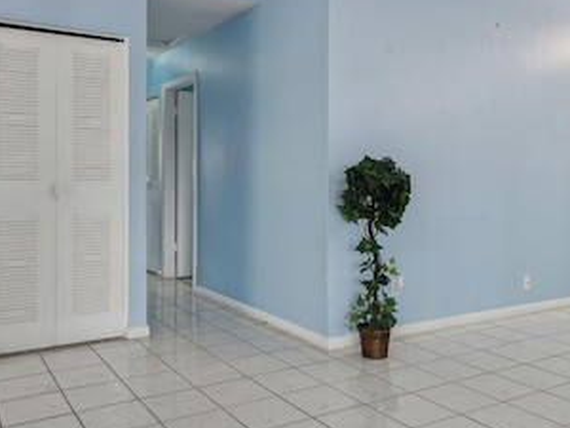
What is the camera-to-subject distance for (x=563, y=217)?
5439mm

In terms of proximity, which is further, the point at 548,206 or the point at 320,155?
the point at 548,206

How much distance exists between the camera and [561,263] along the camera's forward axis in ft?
17.9

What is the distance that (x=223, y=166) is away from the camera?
5.28 m

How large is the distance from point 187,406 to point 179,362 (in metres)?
0.71

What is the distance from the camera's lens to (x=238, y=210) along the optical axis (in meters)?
5.03

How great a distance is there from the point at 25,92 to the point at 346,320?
274 cm

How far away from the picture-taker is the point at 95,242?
4.04 meters

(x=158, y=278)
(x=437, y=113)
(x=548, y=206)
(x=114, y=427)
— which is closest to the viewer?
(x=114, y=427)

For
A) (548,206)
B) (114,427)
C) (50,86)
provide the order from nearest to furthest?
1. (114,427)
2. (50,86)
3. (548,206)

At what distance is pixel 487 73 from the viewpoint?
478 centimetres

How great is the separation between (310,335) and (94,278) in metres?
1.62

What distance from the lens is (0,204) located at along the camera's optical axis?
364cm

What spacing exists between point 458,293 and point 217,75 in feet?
9.56

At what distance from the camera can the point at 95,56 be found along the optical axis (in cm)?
390

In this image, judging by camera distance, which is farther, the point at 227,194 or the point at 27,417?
the point at 227,194

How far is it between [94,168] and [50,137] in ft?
1.23

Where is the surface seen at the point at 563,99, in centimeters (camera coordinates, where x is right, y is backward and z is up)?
(261, -538, 109)

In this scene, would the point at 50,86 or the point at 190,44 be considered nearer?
the point at 50,86

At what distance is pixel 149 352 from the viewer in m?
3.90

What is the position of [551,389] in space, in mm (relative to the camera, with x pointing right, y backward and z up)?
(1536, -3446, -998)

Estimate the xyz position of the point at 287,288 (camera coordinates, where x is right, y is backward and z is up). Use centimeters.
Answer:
(1, -441, -56)

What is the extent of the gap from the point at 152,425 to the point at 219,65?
348 cm
